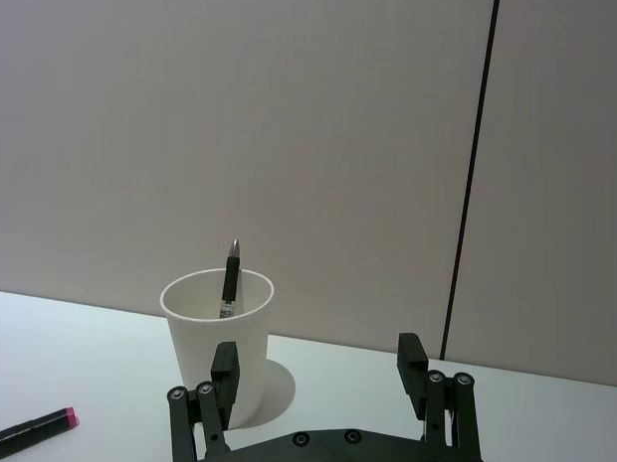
Which has the larger depth value, the point at (x=566, y=189) or the point at (x=254, y=251)? Answer: the point at (x=254, y=251)
How much extra distance from the camera does the point at (x=57, y=218) have compared with the point at (x=33, y=16)? Answer: approx. 7.6 centimetres
Give me the depth of the point at (x=431, y=313). Answer: approx. 39.2 centimetres
How far away from the viewer does the point at (x=95, y=135) sit? Answer: approx. 41.3 centimetres
Quick one: depth of the point at (x=245, y=30)? Answer: approx. 34.4 centimetres
